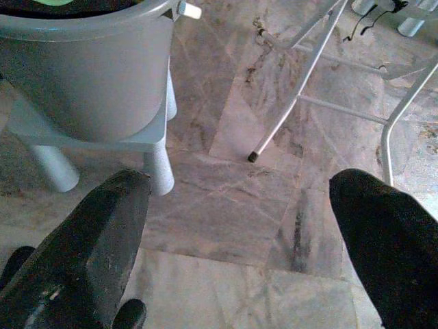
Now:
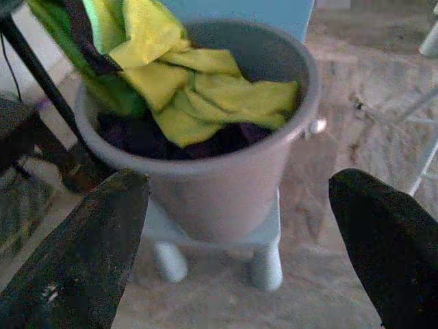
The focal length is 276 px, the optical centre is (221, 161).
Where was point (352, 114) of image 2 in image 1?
[253, 39]
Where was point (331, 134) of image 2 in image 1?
[232, 55]
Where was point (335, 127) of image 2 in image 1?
[236, 49]
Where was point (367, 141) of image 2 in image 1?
[263, 66]
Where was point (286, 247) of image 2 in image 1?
[179, 157]
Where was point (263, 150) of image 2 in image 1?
[123, 18]
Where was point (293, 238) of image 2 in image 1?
[186, 150]
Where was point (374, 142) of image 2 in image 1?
[268, 68]
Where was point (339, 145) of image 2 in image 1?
[237, 67]
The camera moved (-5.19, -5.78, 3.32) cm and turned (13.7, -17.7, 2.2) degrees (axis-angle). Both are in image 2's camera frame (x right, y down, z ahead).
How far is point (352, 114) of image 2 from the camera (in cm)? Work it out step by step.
In image 1: (253, 39)
Lens distortion: small
Corrected for the turn = (253, 39) rotated by (-13.7, 17.7, -2.2) degrees = (336, 103)
Disparity in x = 336 - 352 = -16 px
Pixels from centre = 336 - 221 = 115 px
Depth = (focal length * move right - pixels from centre * move ahead) / disparity = (276 * (-5.19) - 115 * 3.32) / (-16) = (-1432.44 - 381.8) / (-16) = -1814.24 / (-16) = 113.4 cm
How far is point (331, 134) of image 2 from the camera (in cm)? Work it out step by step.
In image 1: (232, 55)
Lens distortion: small
Corrected for the turn = (232, 55) rotated by (-13.7, 17.7, -2.2) degrees = (315, 120)
Disparity in x = 315 - 331 = -16 px
Pixels from centre = 315 - 221 = 94 px
Depth = (focal length * move right - pixels from centre * move ahead) / disparity = (276 * (-5.19) - 94 * 3.32) / (-16) = (-1432.44 - 312.08) / (-16) = -1744.52 / (-16) = 109.0 cm
